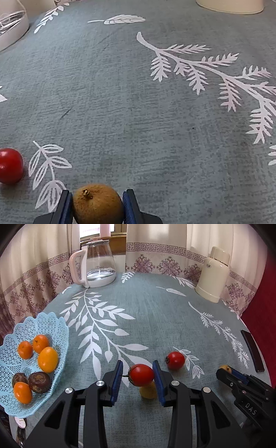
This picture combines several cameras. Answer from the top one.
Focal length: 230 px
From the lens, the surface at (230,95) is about nineteen centimetres away.
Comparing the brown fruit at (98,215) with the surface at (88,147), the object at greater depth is the surface at (88,147).
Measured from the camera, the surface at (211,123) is seventeen centimetres away.
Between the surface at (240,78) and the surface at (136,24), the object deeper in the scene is the surface at (136,24).
